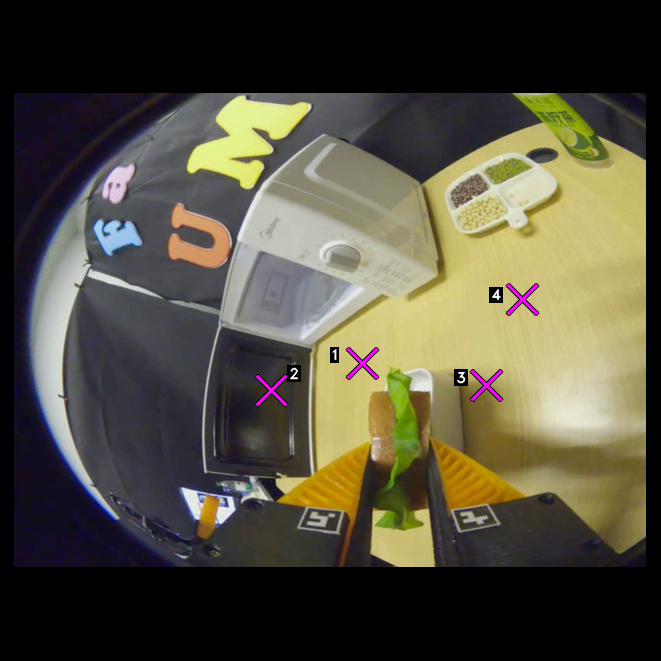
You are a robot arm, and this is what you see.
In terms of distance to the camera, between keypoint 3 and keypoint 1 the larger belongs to keypoint 1.
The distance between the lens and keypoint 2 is 52.9 centimeters.
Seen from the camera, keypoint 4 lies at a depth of 17.5 centimeters.
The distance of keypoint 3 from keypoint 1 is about 23.1 centimeters.
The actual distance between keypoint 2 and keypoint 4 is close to 50.7 centimeters.
